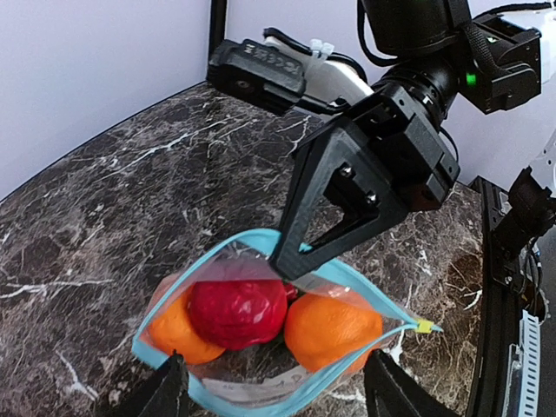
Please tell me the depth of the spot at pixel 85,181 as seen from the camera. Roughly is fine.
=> Roughly 41 cm.
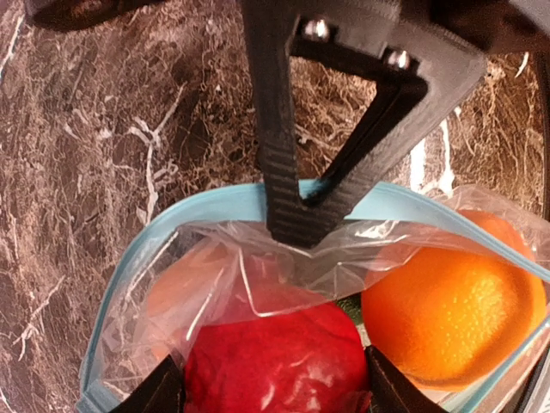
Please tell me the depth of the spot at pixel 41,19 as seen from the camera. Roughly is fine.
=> Roughly 6 cm.
